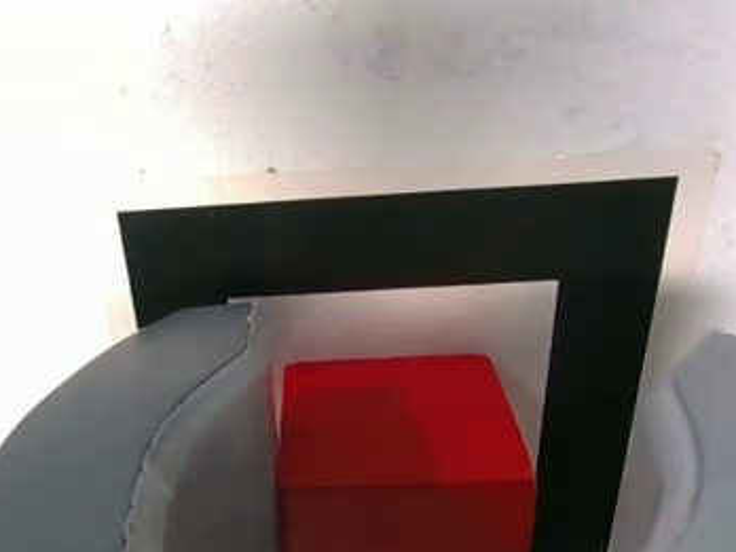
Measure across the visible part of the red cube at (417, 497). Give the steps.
Physical size ≈ 3.9 cm
Opposite edges: (280, 497), (534, 497)
Apparent size = 534 − 280 = 254 px
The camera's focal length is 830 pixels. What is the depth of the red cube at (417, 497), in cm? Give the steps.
Depth = focal length × physical size ÷ apparent size = 830 × 3.9 ÷ 254 = 12.7 cm
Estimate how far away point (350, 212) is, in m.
0.146
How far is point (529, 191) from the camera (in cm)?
14.2
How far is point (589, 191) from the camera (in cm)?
14.2
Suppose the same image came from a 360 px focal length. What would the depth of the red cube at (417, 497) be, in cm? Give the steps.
Depth = focal length × physical size ÷ apparent size = 360 × 3.9 ÷ 254 = 5.5 cm
